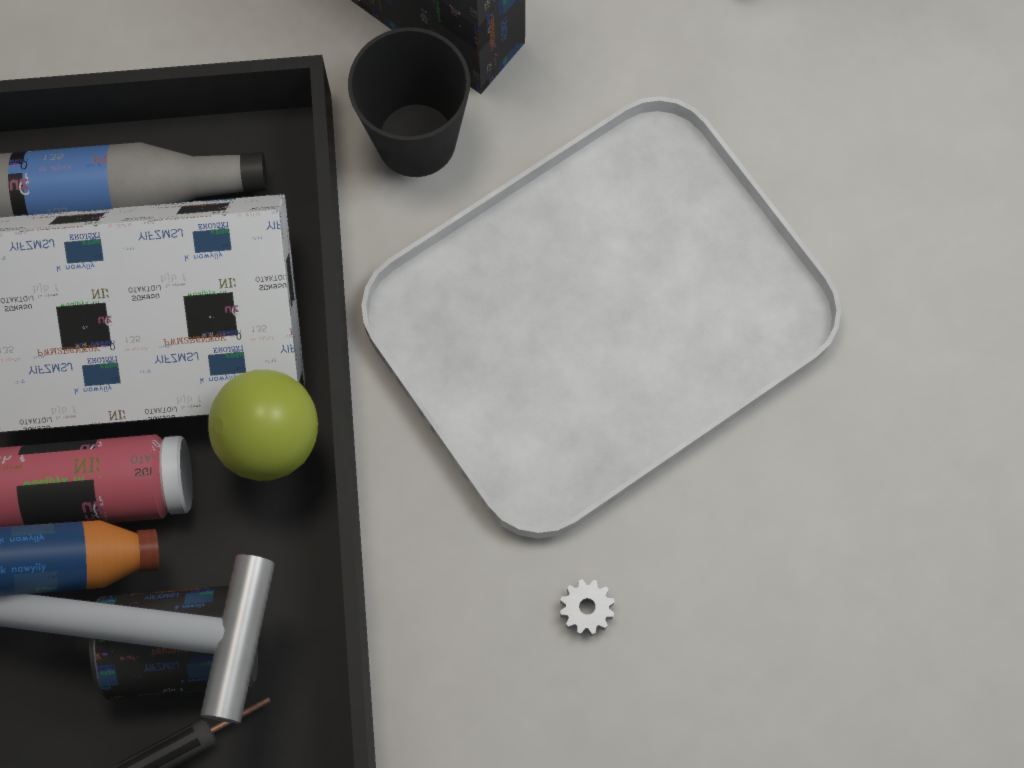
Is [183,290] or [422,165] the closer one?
[183,290]

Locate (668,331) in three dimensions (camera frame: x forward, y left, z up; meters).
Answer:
(1.437, -0.121, 0.041)

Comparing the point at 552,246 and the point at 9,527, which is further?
the point at 552,246

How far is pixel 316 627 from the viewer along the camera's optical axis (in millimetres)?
1376

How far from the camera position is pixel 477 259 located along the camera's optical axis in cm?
145.2

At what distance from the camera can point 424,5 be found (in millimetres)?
1413

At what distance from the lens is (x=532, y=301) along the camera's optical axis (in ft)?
4.74

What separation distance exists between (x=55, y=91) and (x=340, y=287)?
26.7 cm

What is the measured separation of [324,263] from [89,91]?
23.5cm

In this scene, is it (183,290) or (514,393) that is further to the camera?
(514,393)

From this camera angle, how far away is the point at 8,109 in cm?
144.3

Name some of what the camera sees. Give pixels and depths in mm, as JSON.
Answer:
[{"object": "cup", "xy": [410, 98], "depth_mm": 1477}]

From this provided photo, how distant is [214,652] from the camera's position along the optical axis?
125.0cm

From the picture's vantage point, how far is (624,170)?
1.47 m

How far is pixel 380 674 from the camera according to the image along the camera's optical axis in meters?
1.37

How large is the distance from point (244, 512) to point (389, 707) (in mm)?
183

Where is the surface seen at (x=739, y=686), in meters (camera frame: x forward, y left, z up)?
(1.367, -0.168, -0.223)

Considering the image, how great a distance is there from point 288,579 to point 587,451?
245 millimetres
